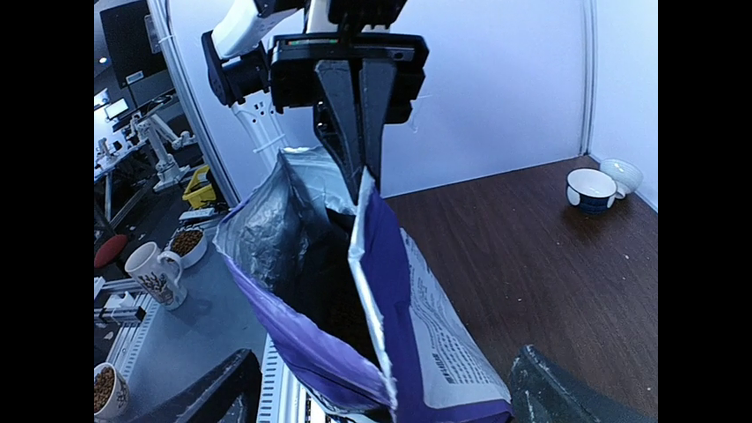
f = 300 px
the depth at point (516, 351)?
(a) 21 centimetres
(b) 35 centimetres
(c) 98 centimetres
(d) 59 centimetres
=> b
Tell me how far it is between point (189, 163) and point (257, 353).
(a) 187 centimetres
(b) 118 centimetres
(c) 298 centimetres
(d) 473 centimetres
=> b
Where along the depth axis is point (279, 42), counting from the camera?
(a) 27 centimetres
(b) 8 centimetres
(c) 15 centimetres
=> c
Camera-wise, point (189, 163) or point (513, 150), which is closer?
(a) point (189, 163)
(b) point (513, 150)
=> b
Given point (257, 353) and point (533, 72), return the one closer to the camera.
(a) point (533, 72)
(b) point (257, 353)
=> b
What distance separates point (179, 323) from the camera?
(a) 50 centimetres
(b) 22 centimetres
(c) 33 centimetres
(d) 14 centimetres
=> a
